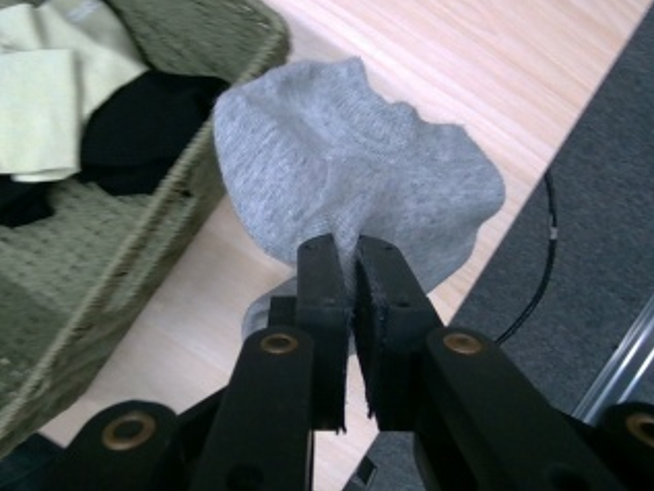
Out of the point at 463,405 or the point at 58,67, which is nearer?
the point at 463,405

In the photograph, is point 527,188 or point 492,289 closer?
point 527,188

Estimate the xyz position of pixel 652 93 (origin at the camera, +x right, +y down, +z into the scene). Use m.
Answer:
(0.720, -0.336, 1.024)

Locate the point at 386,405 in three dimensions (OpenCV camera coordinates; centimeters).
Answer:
(1.1, 2.9, 8.3)

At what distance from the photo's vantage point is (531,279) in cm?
101.0

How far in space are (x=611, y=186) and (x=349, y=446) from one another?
964mm

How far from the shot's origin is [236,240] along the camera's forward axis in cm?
32.1

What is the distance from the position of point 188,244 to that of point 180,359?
85mm

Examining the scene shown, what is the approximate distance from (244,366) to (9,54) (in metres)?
0.317

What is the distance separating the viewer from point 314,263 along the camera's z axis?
9.7 centimetres

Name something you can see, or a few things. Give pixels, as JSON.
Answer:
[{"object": "grey sock", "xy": [353, 161]}]

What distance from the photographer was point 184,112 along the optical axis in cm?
26.8

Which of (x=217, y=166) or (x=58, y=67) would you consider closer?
(x=217, y=166)

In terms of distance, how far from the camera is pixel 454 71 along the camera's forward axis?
1.095 ft

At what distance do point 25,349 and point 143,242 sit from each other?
0.176 meters

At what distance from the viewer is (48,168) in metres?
0.273

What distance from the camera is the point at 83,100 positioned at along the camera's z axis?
0.280 metres

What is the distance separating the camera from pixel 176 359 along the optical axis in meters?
0.319
